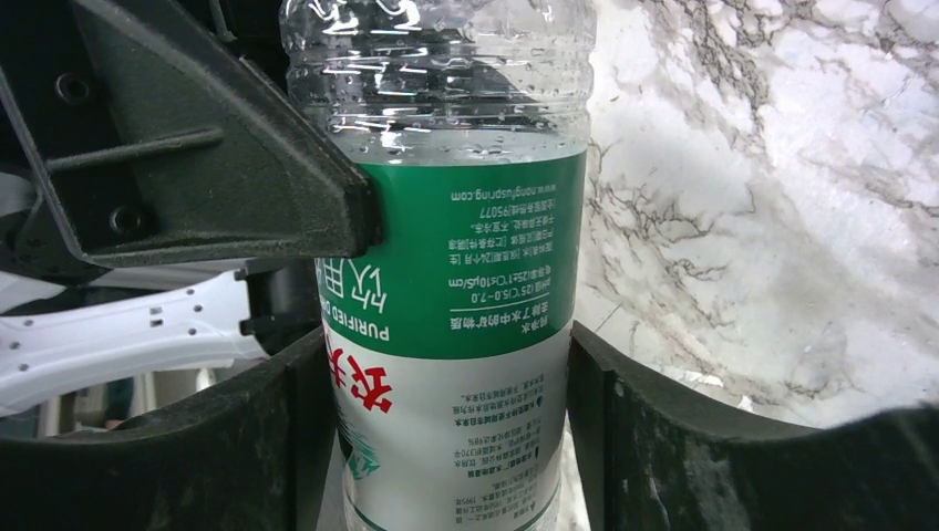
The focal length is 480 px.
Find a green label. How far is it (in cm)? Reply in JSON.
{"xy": [457, 293], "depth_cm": 8.5}
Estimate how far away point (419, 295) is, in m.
0.085
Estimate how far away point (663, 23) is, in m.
0.322
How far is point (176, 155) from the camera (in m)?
0.097
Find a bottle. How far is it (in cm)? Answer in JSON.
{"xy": [441, 83], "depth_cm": 7.9}
